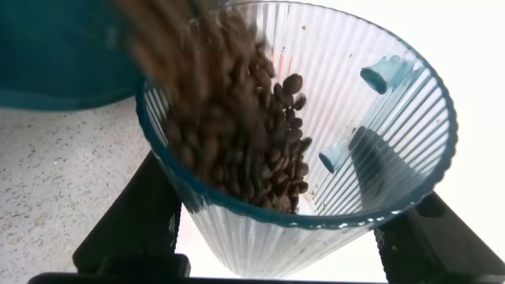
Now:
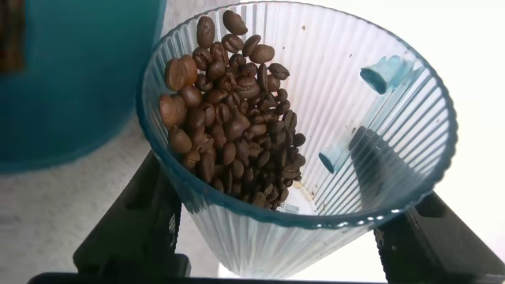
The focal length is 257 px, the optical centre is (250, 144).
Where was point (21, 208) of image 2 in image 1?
out of view
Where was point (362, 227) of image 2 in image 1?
on the gripper
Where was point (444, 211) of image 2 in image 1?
on the gripper
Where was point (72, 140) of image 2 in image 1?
[85, 77]
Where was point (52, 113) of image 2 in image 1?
[55, 21]
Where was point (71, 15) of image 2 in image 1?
out of view
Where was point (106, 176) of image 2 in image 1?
[63, 120]
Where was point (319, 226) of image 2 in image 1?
on the gripper
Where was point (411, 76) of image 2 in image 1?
on the gripper
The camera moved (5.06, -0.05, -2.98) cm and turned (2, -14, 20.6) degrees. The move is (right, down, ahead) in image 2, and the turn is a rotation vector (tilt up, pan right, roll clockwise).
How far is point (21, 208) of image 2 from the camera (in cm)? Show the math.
Match in image 1: out of view, so can't triangulate
Depth: about 17.2 cm
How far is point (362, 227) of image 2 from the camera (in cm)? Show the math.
Match in image 1: it moves with the camera, so can't triangulate
Depth: about 6.2 cm
